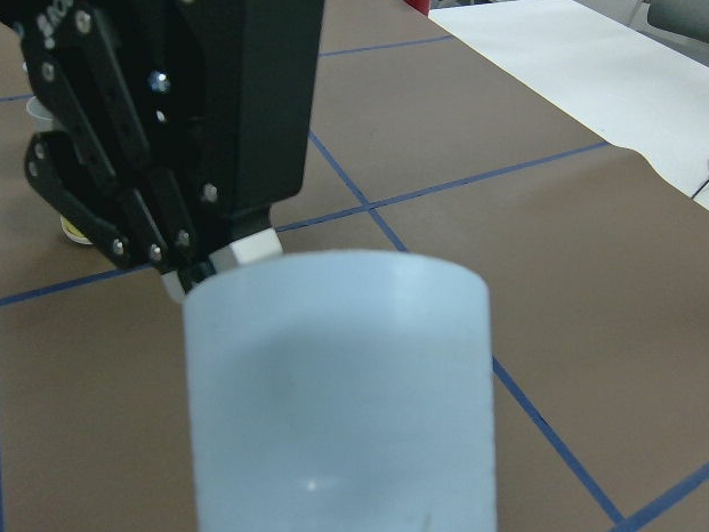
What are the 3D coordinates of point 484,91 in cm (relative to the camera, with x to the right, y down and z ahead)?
(21.2, -28.4, 86.3)

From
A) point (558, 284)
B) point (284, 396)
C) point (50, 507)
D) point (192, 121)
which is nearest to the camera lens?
point (284, 396)

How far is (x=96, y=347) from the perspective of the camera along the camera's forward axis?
0.459 metres

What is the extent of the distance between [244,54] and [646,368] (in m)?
0.492

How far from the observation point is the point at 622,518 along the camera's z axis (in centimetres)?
38.7

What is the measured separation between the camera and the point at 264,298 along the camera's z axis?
11.2 centimetres

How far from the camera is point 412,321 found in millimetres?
113

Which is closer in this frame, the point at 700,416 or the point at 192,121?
the point at 192,121

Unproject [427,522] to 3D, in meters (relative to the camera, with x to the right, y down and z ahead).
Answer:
(0.015, 0.054, 0.112)

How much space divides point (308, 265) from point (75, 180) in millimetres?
112

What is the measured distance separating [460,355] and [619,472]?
37.3 centimetres

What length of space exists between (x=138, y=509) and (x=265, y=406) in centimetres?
32.1

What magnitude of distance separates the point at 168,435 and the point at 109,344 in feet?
0.363

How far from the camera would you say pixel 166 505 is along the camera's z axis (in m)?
0.371

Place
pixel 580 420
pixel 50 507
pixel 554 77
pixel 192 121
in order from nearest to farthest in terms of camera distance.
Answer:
pixel 192 121 < pixel 50 507 < pixel 580 420 < pixel 554 77

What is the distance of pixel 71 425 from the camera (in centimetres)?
40.8

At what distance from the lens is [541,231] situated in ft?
2.026

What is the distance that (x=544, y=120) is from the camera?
80.8cm

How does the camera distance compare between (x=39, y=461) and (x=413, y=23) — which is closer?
(x=39, y=461)

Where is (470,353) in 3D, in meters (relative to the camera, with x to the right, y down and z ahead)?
(0.027, 0.020, 0.123)

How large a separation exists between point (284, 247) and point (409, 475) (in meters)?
0.471

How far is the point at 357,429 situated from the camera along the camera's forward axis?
0.357ft

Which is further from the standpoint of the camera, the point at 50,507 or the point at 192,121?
the point at 50,507
